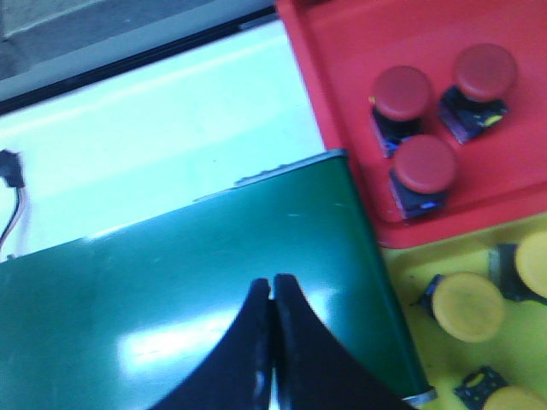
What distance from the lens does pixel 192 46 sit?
1.345 feet

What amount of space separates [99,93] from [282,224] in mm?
257

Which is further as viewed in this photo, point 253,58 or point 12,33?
point 253,58

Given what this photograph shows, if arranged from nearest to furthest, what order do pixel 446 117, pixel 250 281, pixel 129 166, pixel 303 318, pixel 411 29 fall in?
pixel 303 318, pixel 250 281, pixel 446 117, pixel 411 29, pixel 129 166

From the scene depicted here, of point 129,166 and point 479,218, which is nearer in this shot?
point 479,218

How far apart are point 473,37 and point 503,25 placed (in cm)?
2.5

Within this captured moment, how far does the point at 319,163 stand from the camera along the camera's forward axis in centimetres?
28.1

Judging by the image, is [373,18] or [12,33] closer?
[12,33]

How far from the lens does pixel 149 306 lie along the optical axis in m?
0.279

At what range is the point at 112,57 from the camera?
409 mm

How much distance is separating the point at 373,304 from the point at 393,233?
6.3 cm

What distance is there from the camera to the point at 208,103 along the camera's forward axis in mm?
391

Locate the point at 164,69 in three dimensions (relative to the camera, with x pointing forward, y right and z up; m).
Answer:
(0.410, -0.103, 0.122)

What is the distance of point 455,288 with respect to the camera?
9.43 inches

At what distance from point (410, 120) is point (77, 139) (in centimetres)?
30.8

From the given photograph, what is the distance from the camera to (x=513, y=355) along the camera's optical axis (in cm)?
29.2

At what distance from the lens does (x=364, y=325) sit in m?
0.252

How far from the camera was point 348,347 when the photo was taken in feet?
0.823

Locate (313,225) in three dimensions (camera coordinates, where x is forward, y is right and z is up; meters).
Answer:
(0.272, 0.027, -0.019)

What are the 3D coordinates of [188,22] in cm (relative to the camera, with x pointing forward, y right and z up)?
(38.5, -7.5, 15.7)

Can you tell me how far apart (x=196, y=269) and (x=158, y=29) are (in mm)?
230

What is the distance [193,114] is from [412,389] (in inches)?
11.16

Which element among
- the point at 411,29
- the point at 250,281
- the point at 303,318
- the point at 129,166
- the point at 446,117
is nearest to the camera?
the point at 303,318
